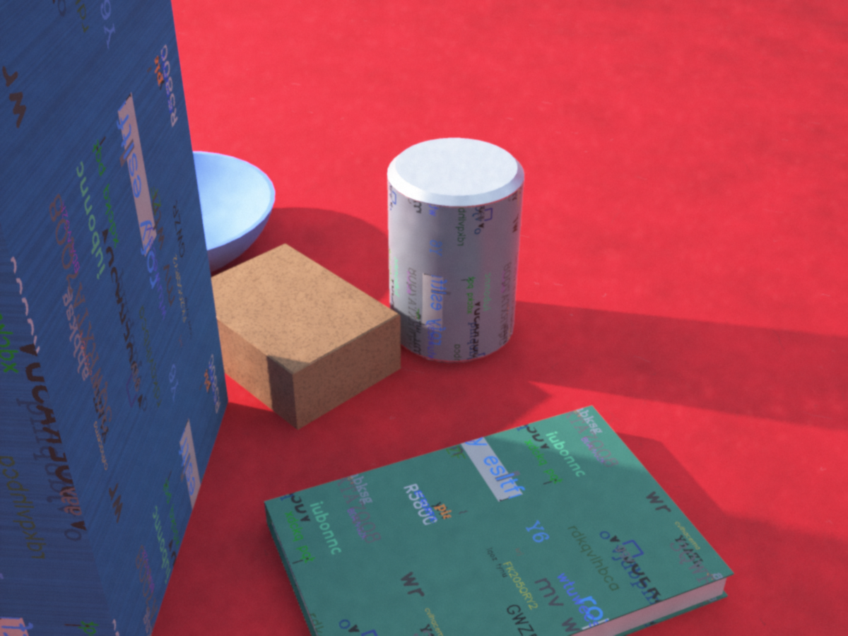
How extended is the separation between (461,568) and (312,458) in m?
0.11

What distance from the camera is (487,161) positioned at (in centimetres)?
54.8

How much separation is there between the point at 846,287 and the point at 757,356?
0.10 meters

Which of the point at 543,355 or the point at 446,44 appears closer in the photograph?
the point at 543,355

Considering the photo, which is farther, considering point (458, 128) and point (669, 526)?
point (458, 128)

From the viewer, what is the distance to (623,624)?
0.43 meters

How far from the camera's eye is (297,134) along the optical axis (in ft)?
2.70

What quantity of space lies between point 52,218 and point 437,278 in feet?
0.86

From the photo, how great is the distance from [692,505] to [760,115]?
0.47m

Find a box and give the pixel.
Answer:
(302, 334)

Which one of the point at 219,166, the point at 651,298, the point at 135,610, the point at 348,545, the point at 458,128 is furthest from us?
the point at 458,128

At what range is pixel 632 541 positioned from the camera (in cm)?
45.4

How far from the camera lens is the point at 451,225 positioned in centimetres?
52.4

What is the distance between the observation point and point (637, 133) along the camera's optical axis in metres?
0.83

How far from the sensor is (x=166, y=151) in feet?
1.40

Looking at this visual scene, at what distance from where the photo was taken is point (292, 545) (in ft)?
1.48

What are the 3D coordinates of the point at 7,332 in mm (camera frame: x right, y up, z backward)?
(-124, -4, -301)

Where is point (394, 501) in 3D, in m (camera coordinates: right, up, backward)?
(-0.014, -0.086, -0.473)
